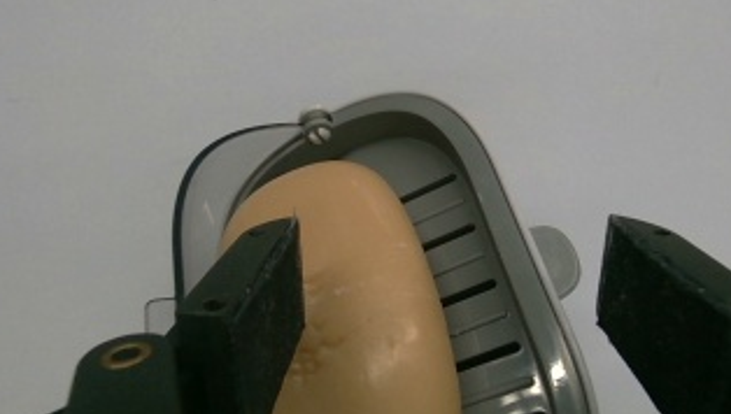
the surface at (601, 50) range from camera = 233 millimeters.
the surface at (19, 331) range from camera = 169 millimeters.
the surface at (662, 210) range from camera = 188 millimeters.
the surface at (566, 219) range from camera = 187 millimeters.
the surface at (238, 68) range from camera = 228 millimeters.
the surface at (40, 94) range from camera = 222 millimeters.
the surface at (520, 80) camera depth = 224 millimeters.
